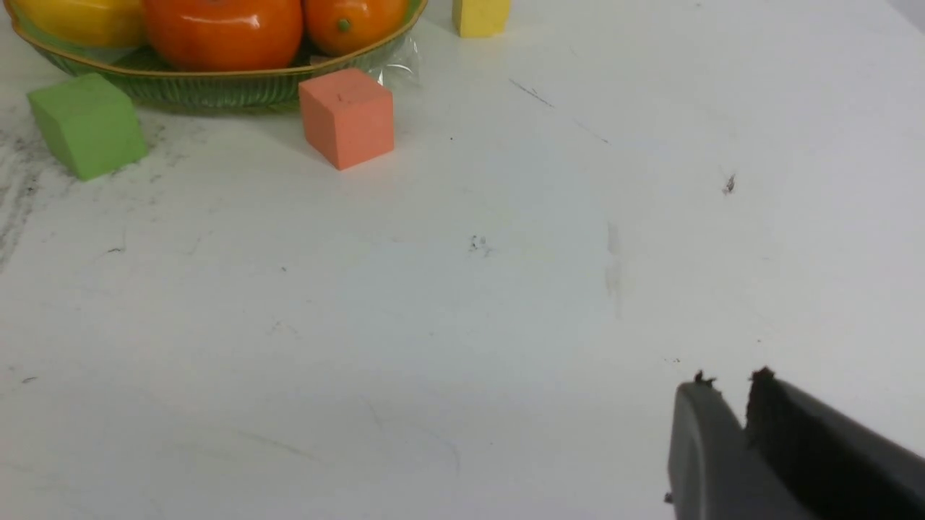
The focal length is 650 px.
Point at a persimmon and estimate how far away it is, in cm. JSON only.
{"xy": [210, 35], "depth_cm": 35.3}
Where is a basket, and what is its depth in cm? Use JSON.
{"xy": [162, 87], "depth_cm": 34.2}
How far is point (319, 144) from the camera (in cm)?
35.3
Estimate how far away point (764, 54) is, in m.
0.483
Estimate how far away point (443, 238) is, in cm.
31.7
